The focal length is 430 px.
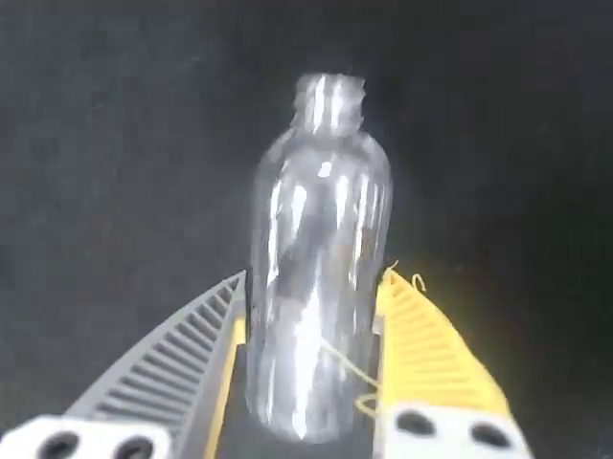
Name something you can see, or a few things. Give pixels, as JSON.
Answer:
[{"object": "clear uncapped bottle", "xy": [321, 259]}]

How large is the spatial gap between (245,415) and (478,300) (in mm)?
109

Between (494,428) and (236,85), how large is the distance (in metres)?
0.131

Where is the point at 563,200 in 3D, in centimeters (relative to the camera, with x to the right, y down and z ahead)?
(9.5, -0.8, 15.3)

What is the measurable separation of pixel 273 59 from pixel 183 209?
67 millimetres

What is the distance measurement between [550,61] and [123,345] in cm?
19.7

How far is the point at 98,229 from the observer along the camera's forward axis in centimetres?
17.9

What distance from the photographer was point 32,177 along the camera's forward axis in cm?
17.8

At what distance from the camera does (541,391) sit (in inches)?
6.74

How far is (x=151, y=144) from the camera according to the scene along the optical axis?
0.168m

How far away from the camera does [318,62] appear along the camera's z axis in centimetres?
15.2

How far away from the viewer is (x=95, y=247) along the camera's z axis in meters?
0.181

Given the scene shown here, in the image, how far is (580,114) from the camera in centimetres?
14.5

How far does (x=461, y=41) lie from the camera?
145 millimetres

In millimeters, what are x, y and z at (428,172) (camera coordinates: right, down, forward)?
(49, -18, 156)
